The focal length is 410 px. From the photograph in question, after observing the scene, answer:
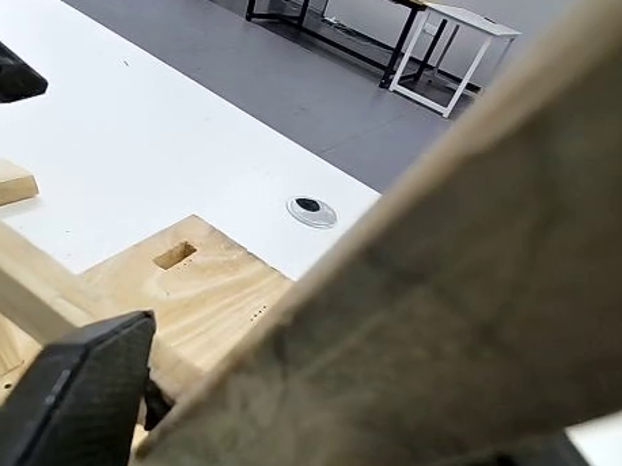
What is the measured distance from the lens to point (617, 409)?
4.7 cm

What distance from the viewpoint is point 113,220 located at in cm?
32.2

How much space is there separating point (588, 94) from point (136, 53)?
663 millimetres

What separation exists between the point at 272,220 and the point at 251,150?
132mm

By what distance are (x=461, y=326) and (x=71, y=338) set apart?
0.205 ft

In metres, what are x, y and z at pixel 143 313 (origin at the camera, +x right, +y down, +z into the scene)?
(-0.036, 0.017, 0.084)

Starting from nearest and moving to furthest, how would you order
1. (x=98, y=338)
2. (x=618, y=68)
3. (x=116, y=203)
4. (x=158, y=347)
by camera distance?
(x=618, y=68) → (x=98, y=338) → (x=158, y=347) → (x=116, y=203)

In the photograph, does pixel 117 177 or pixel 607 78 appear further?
pixel 117 177

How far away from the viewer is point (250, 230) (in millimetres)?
370

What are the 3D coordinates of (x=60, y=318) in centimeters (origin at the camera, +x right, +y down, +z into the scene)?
(-6.2, 2.1, 9.6)

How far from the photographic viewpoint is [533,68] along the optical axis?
0.041 metres

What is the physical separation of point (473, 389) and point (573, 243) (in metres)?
0.023

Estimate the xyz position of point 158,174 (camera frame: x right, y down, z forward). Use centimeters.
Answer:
(-14.8, -5.6, 39.4)

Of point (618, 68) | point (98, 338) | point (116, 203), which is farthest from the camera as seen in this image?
point (116, 203)

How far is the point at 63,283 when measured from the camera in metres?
0.103

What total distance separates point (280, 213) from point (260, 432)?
0.345 meters

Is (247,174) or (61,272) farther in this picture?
(247,174)

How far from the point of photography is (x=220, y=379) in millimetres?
66

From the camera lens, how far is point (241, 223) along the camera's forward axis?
37.3cm

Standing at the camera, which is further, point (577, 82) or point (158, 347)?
point (158, 347)

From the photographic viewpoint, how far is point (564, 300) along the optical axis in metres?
0.045

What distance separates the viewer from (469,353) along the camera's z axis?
5.2 cm
